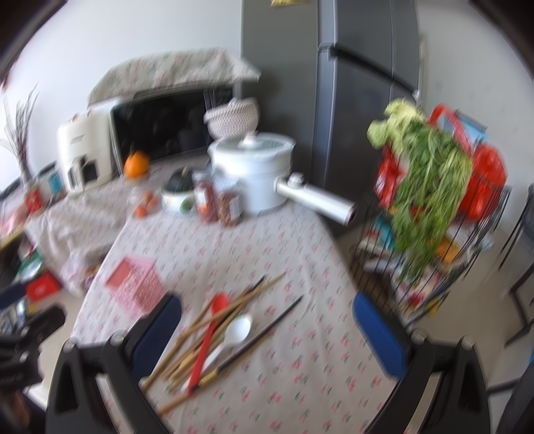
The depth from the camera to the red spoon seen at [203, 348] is 10 inches.
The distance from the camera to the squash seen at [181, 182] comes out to 21 inches.
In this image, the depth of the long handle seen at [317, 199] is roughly 17 inches.
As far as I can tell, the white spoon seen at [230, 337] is 11 inches from the camera.
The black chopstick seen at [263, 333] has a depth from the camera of 12 inches.
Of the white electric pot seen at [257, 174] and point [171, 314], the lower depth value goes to point [171, 314].
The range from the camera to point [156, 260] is 17 inches.
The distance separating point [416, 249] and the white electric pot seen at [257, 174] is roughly 15 inches.
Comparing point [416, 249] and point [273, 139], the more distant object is point [273, 139].
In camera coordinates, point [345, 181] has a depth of 29 inches.
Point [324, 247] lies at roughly 18 inches from the camera.
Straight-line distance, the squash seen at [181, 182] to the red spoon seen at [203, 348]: 18 inches.
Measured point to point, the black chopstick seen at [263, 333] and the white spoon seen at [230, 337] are 2 inches apart.
